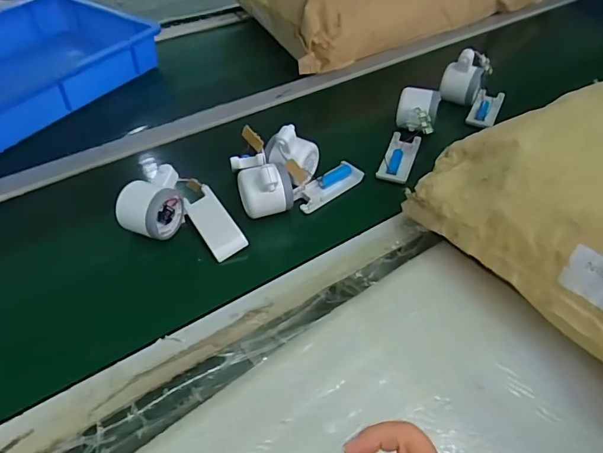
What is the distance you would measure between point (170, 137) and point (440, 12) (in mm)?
540

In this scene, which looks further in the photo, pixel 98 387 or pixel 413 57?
pixel 413 57

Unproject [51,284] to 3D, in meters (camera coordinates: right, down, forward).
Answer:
(-0.426, 0.099, 0.753)

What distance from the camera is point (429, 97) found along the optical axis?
62.1 cm

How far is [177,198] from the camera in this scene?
50.6 centimetres

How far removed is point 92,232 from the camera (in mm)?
785

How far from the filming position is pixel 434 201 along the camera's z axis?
450mm

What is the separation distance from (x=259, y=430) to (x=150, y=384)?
0.344 feet

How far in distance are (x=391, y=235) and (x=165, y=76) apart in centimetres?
58.5

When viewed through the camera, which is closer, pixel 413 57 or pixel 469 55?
pixel 469 55

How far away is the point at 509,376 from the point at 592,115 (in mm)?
243

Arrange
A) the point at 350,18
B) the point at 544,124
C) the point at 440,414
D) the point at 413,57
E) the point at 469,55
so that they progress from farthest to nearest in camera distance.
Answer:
1. the point at 413,57
2. the point at 350,18
3. the point at 469,55
4. the point at 544,124
5. the point at 440,414

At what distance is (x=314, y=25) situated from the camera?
28.04 inches

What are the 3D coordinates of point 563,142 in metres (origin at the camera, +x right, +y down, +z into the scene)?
(0.231, -0.074, 0.388)

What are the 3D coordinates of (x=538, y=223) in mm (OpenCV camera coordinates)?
(198, -2, 369)

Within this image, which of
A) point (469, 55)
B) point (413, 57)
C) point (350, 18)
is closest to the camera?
point (469, 55)

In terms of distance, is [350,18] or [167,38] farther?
[167,38]

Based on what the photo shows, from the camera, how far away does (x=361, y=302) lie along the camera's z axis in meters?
0.432

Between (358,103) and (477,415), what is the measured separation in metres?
0.559

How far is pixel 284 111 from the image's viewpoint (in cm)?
79.2

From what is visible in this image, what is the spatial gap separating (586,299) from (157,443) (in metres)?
0.359

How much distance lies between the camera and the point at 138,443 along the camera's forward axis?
34.8 centimetres

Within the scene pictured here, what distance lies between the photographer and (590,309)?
0.354 m
